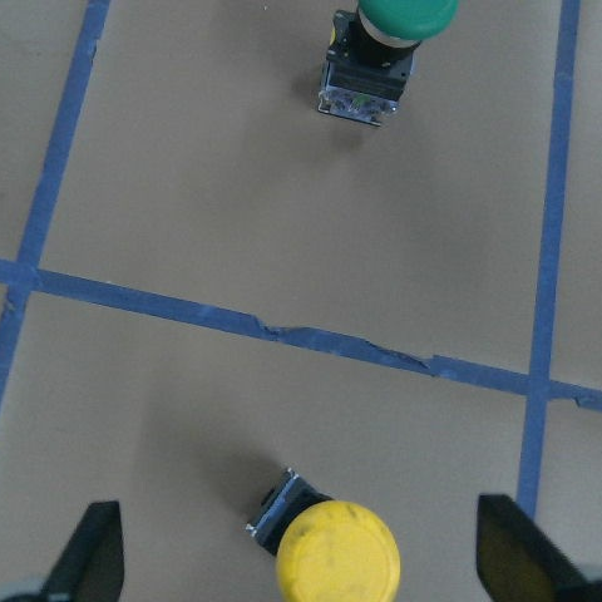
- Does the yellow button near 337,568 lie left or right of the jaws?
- Right
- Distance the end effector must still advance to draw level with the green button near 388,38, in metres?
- About 0.071m
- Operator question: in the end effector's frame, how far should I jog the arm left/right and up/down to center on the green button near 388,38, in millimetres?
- 39mm to the right; 152mm up
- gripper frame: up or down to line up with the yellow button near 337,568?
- Down
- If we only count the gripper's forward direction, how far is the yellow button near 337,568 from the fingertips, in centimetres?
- About 2.2cm
